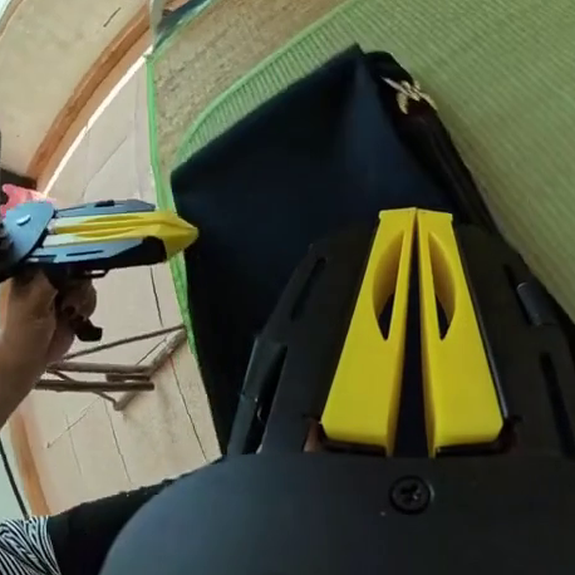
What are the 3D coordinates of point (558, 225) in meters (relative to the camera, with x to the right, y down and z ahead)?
(0.226, -0.047, 0.238)

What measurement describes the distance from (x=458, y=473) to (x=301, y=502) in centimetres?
2.5

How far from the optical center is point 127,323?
72.18 inches

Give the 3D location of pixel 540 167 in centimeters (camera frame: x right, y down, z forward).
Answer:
(22.5, -10.6, 25.3)

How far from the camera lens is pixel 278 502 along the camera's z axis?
54mm

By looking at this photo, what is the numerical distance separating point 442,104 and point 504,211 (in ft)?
0.46

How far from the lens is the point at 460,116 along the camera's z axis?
30.4cm

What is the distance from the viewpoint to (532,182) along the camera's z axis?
255mm

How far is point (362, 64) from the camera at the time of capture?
0.947 ft

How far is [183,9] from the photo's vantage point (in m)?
0.70

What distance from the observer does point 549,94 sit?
0.828ft

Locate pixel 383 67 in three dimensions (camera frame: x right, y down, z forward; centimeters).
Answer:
(7.9, -20.7, 28.7)

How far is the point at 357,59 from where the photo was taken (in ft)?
0.95

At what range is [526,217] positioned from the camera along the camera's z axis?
0.26 meters
